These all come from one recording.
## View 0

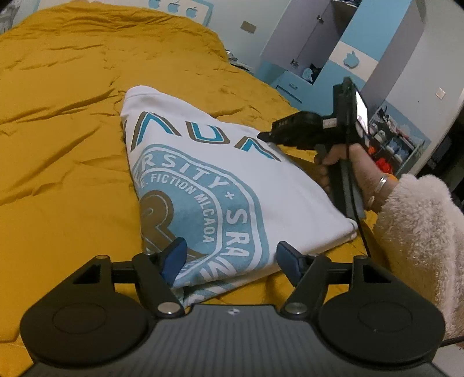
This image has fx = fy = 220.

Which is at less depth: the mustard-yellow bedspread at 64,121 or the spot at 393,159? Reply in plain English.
It looks like the mustard-yellow bedspread at 64,121 is nearer.

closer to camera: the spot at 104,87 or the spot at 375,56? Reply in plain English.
That would be the spot at 104,87.

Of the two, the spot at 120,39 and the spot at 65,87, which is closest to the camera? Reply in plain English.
The spot at 65,87 is closer.

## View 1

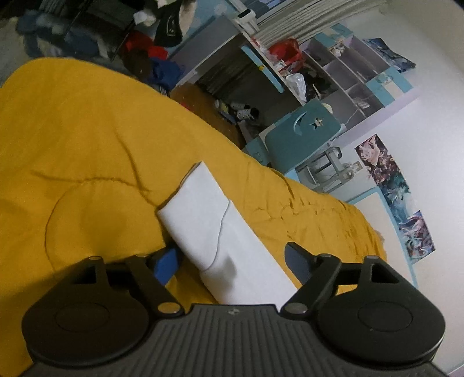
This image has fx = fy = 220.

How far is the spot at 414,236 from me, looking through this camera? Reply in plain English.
It's about 143.9 cm away.

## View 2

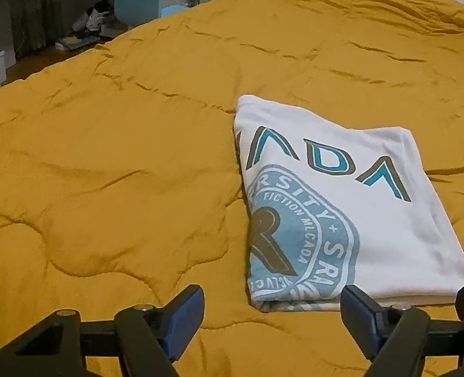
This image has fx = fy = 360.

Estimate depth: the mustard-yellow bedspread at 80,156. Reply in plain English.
It's about 36.1 cm away.

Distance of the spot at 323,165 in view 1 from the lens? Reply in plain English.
That's 183.1 cm.

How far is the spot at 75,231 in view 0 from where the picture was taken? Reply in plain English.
The spot at 75,231 in view 0 sits about 15.3 cm away.

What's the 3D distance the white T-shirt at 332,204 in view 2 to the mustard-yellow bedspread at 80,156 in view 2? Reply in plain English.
Looks like 26.7 cm.

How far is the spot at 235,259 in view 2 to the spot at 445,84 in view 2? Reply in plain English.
Looks like 87.5 cm.

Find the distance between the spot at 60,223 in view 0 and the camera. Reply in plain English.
Roughly 15.0 cm.

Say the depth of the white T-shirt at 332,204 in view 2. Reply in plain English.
Close to 32.7 cm.

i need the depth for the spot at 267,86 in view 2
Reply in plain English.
It's about 61.1 cm away.

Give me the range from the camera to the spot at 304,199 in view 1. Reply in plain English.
It's 67.2 cm away.

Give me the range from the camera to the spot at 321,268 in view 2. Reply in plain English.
That's 28.3 cm.

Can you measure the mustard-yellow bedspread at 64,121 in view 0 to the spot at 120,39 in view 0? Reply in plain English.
About 99.2 cm.

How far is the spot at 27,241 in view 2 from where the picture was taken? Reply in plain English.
Maybe 25.1 cm.

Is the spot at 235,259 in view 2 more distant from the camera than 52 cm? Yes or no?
no

